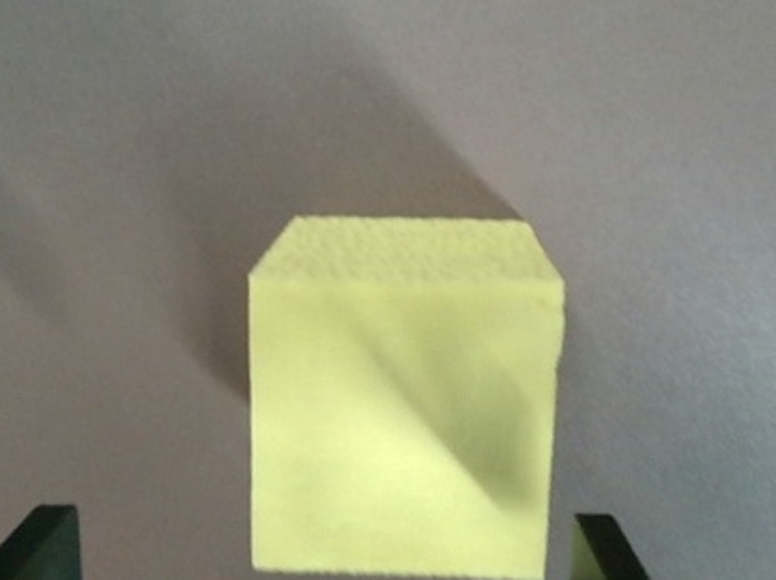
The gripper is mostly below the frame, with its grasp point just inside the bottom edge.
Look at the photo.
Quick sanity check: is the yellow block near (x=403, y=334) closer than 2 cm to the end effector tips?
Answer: no
